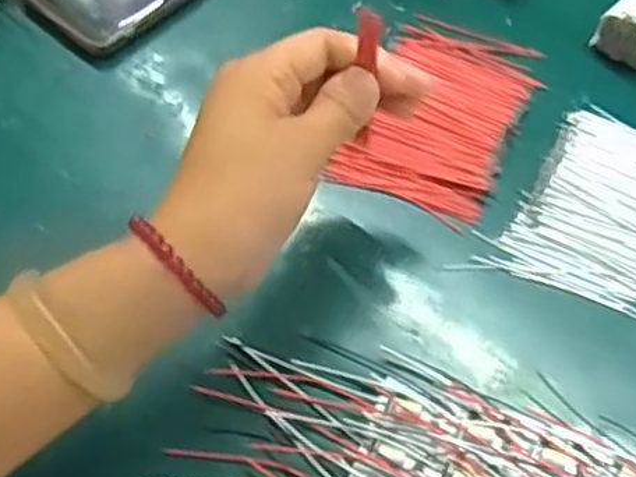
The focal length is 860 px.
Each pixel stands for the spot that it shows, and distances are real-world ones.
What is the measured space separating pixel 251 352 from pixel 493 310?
0.120 metres

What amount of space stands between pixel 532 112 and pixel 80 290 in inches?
10.58

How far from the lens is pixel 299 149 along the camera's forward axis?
1.179ft

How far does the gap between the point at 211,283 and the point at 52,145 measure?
7.84 inches

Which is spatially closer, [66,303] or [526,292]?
[66,303]

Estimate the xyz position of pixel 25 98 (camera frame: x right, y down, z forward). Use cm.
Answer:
(-16.1, -7.8, 51.9)

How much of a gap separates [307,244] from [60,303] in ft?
0.486

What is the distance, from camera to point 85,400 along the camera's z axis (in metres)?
0.354

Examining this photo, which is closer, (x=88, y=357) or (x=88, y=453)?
(x=88, y=357)

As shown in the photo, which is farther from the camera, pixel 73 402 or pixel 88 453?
pixel 88 453

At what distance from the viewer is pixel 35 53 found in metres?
0.529

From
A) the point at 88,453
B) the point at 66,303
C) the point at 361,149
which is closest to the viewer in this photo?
the point at 66,303

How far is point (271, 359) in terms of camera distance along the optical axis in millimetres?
417

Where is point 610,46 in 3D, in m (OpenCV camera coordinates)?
(0.172, -0.113, 0.490)

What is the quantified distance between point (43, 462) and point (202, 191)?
0.144 metres

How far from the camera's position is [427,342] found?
417 mm

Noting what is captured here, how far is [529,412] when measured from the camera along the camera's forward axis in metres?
0.391

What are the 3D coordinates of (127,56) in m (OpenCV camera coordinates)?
(-0.106, -0.104, 0.523)

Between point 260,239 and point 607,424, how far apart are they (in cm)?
18.2

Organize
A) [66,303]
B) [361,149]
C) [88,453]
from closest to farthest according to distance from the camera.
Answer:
[66,303] → [88,453] → [361,149]

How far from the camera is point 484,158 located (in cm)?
46.1

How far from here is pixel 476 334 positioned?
41.8cm

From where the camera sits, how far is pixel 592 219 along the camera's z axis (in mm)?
432
